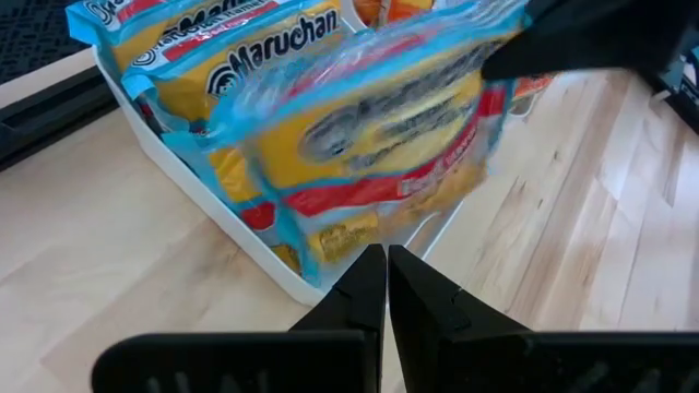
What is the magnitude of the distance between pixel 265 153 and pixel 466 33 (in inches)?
3.61

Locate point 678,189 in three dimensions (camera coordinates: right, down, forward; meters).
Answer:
(0.493, -0.017, 0.529)

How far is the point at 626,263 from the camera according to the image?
0.410m

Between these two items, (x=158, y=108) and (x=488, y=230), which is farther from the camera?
(x=488, y=230)

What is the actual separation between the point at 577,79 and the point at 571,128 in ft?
0.351

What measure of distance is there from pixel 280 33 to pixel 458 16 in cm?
9.3

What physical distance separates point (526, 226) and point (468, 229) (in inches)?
3.18

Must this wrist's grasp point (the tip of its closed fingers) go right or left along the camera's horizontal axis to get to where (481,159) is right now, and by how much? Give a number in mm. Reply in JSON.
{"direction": "right", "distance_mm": 60}

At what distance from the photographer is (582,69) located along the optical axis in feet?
0.526

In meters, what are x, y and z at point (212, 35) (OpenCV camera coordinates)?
(-0.064, -0.075, 0.159)

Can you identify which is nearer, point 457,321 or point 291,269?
point 457,321

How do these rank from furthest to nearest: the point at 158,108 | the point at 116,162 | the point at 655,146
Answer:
the point at 655,146
the point at 116,162
the point at 158,108

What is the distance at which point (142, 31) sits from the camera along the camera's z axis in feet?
0.482

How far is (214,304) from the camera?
8.50 inches

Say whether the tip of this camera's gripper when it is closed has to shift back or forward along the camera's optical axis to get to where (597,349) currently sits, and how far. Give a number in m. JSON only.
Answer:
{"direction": "back", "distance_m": 0.074}

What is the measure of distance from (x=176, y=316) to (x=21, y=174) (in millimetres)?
117

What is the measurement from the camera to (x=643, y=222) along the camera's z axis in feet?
1.498

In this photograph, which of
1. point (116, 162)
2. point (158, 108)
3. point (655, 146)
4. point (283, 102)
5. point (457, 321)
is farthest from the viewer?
point (655, 146)

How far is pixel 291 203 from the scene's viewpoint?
0.164 metres

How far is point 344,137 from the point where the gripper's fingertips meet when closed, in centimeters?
5.6

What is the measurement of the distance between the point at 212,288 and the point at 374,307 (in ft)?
0.591

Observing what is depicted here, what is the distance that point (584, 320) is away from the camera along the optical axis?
0.349 m

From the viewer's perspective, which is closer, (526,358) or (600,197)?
(526,358)

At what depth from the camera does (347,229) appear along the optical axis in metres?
0.180

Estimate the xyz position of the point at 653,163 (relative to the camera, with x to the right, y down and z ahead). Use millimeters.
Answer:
(451, -56, 524)

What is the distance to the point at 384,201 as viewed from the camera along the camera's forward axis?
17.2cm

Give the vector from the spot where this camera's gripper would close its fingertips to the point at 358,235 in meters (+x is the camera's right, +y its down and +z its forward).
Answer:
(-0.007, -0.001, 0.076)
